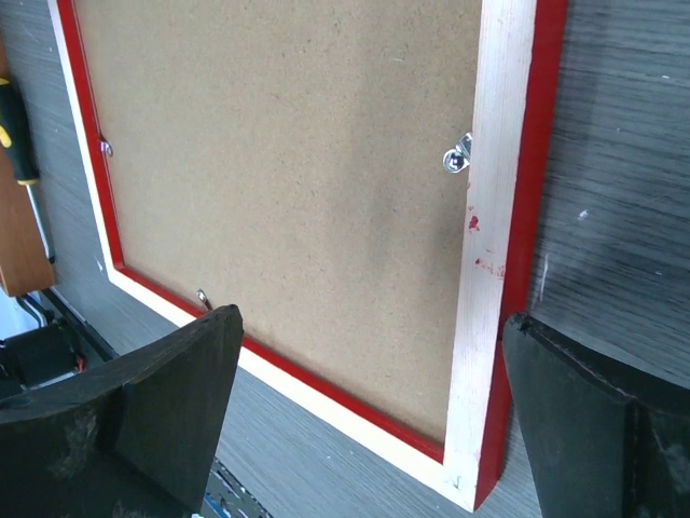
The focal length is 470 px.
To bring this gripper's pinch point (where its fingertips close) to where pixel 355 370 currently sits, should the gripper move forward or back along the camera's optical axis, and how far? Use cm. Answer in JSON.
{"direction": "forward", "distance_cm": 6.7}

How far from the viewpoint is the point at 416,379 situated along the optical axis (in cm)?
19.0

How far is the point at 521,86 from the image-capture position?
4.81 inches

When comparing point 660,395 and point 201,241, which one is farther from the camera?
point 201,241

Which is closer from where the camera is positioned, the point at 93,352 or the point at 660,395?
the point at 660,395

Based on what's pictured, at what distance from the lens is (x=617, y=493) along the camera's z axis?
0.075 metres

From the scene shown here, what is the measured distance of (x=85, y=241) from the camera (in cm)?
46.8

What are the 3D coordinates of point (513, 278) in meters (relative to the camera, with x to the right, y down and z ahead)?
(0.054, 0.006, 0.146)

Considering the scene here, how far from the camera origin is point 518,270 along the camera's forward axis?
0.147 meters

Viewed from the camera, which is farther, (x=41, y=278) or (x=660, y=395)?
(x=41, y=278)

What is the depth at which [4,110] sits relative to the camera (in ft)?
1.533

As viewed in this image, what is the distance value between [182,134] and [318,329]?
0.439 ft

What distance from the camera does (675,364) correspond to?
0.127m

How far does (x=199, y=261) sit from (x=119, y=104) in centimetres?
11.8

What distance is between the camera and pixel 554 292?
0.483 ft

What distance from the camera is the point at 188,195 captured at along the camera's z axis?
27.9 cm

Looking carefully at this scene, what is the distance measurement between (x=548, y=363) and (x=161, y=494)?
0.296 feet

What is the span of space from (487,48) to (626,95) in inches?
1.54

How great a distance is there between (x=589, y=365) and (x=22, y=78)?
21.49 inches

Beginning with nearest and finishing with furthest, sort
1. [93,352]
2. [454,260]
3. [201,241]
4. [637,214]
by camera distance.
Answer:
1. [637,214]
2. [454,260]
3. [201,241]
4. [93,352]

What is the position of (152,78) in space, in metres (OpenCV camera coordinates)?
(-0.108, -0.102, 0.272)

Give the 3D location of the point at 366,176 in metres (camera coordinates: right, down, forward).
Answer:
(0.009, -0.032, 0.179)

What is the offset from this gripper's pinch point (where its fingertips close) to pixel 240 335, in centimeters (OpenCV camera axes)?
(-4.2, 0.5, 0.8)

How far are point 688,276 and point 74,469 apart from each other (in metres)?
0.145

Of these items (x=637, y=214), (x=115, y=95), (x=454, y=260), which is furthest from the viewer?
(x=115, y=95)

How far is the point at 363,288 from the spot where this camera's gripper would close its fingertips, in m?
0.049

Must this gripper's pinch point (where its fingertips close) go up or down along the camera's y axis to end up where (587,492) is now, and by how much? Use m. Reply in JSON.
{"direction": "down", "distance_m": 0.026}
